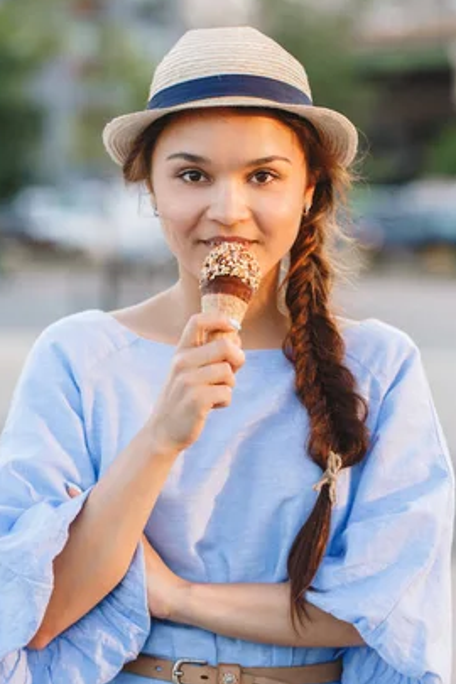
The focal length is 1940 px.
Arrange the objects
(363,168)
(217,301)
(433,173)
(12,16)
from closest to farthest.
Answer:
(217,301) → (363,168) → (12,16) → (433,173)

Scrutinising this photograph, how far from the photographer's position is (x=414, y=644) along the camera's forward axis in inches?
87.6

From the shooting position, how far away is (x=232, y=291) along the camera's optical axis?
2.18m

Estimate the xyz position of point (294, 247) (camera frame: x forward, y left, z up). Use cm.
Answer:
(246, -8, 12)

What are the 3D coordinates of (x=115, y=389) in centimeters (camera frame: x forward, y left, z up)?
(232, 13, -6)

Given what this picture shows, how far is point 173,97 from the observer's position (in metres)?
2.26

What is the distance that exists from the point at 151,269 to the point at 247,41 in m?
34.1

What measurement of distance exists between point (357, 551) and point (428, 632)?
124 millimetres

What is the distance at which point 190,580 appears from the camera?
229 cm

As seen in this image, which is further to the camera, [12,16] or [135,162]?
[12,16]

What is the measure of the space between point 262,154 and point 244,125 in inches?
1.6

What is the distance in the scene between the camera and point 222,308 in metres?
2.15

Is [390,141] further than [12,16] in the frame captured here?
Yes

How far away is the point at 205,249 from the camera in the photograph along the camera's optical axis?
2.27 metres

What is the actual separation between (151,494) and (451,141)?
61214 mm

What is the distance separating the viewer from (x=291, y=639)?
2261 mm

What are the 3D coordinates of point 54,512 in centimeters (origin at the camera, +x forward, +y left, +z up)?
(220, 20, -19)

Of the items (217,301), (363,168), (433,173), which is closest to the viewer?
(217,301)

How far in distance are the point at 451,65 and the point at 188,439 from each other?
212 feet

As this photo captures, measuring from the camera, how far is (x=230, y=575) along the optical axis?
90.1 inches

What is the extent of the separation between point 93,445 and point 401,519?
375mm

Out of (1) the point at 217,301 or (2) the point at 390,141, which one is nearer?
(1) the point at 217,301

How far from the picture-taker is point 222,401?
2.05 metres
